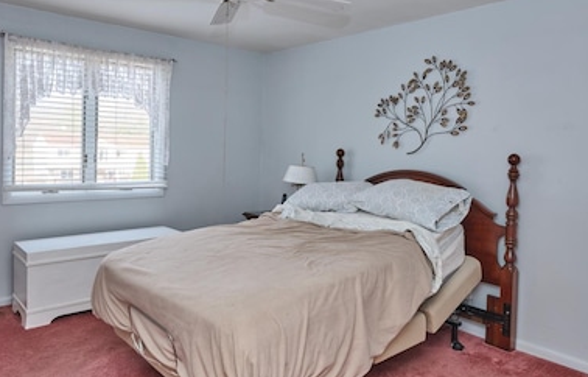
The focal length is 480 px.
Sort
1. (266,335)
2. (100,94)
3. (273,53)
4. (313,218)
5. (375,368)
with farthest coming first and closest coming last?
(273,53)
(100,94)
(313,218)
(375,368)
(266,335)

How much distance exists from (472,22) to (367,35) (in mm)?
910

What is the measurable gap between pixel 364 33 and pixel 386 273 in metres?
2.32

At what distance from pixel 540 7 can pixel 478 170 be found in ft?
3.37

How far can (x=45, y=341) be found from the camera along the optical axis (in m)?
2.96

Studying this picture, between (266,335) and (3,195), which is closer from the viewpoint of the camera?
(266,335)

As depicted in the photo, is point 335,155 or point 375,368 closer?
point 375,368

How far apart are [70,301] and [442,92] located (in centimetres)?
301

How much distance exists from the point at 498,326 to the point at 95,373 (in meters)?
2.45

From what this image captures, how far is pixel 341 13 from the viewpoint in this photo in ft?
11.3

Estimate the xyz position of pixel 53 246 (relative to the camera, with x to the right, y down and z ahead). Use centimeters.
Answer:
(-167, 41, 333)

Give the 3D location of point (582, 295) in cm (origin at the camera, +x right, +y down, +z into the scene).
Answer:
(170, 63, 271)

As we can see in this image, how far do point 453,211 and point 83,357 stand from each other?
2.43 metres

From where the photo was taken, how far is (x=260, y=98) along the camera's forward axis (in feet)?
16.3

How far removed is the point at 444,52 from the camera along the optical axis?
339cm

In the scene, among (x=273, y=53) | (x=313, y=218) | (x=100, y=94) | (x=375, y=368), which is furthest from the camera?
(x=273, y=53)

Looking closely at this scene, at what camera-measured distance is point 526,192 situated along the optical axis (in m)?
2.96

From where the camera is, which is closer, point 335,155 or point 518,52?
point 518,52

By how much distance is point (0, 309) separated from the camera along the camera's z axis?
3.49 meters

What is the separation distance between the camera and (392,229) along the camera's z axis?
2.84 meters

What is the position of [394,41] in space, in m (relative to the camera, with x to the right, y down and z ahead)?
(0.77, -1.10, 3.72)

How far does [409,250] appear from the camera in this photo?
2.58m

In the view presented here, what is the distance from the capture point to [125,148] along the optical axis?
4.12m
